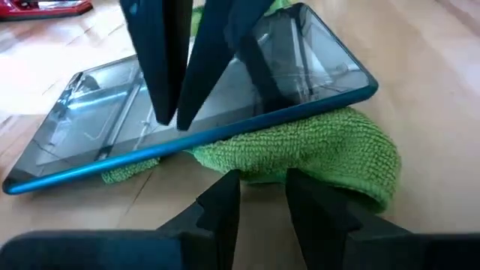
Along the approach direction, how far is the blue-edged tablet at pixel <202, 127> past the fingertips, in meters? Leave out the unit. 0.022
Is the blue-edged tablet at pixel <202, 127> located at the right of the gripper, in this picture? Nope
